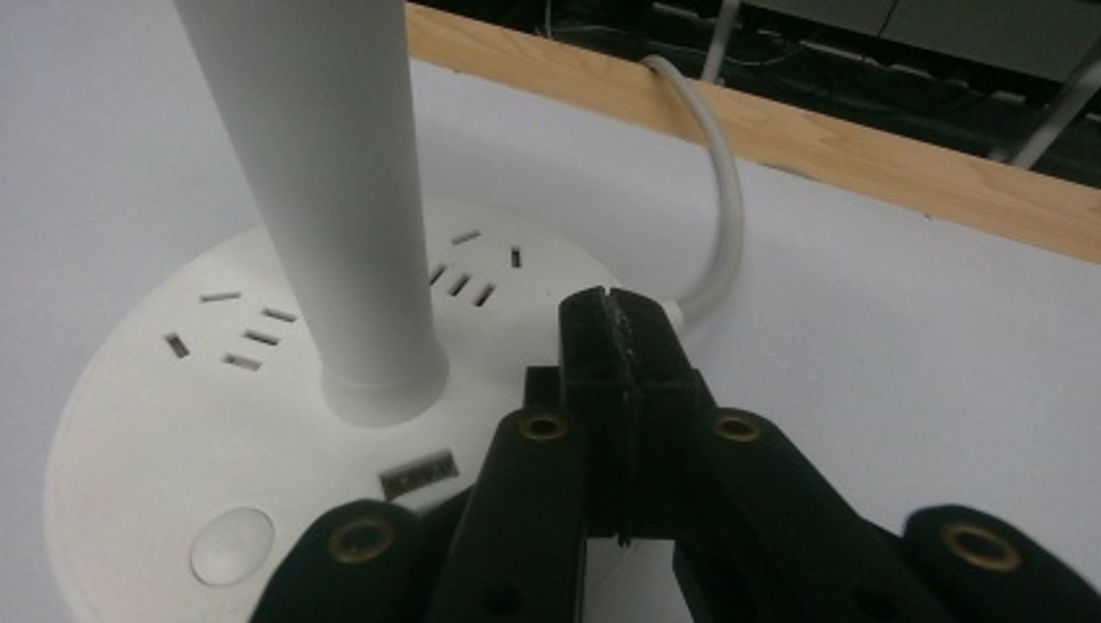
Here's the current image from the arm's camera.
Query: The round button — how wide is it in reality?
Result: 12 millimeters
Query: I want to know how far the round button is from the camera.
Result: 88 millimeters
